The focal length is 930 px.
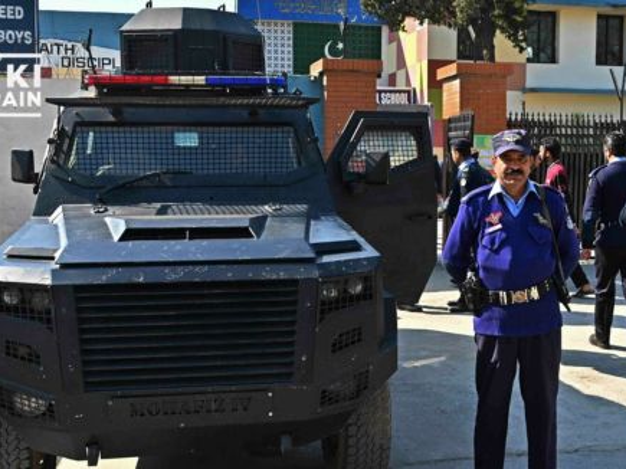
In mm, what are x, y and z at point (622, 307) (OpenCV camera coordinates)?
(3394, 799, 9983)

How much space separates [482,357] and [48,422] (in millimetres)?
1961

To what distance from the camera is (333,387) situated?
4030 millimetres

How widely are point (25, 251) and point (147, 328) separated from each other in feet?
2.39

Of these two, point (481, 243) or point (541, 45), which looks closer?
point (481, 243)

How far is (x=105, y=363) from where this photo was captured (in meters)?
3.89

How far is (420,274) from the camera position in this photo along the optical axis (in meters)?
6.06

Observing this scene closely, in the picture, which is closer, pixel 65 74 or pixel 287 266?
pixel 287 266

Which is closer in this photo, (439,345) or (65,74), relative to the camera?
(439,345)

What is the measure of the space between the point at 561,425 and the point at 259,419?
8.44ft

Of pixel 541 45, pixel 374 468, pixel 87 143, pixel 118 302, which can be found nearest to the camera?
pixel 118 302

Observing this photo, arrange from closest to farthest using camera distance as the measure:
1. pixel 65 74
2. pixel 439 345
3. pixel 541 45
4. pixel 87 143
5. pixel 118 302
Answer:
pixel 118 302
pixel 87 143
pixel 439 345
pixel 65 74
pixel 541 45

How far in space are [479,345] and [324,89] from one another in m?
8.95

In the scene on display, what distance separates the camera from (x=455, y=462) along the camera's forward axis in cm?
512

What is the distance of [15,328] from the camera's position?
3.91m

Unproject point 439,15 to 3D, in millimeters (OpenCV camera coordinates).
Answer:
(3036, -5268, 22097)

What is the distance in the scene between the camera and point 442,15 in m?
22.2

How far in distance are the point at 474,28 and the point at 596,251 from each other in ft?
50.0

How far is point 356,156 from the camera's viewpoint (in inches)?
237

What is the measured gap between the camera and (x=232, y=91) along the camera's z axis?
245 inches

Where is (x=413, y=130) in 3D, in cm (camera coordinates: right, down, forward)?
(68, -71, 626)

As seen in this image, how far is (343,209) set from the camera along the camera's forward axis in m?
5.77

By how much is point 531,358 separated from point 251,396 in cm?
133
